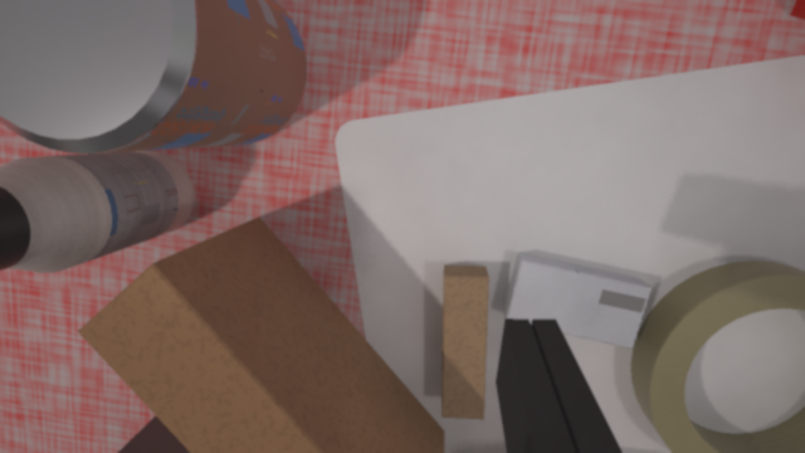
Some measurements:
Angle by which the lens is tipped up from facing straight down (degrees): 12
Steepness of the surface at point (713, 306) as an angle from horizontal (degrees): 0
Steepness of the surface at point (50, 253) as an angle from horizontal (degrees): 67
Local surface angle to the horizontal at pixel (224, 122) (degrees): 90
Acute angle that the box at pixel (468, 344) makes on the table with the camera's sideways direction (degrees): 90
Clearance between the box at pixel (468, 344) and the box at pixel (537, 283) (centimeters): 1
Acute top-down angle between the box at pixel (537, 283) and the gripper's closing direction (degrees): 11
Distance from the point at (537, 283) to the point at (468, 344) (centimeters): 4
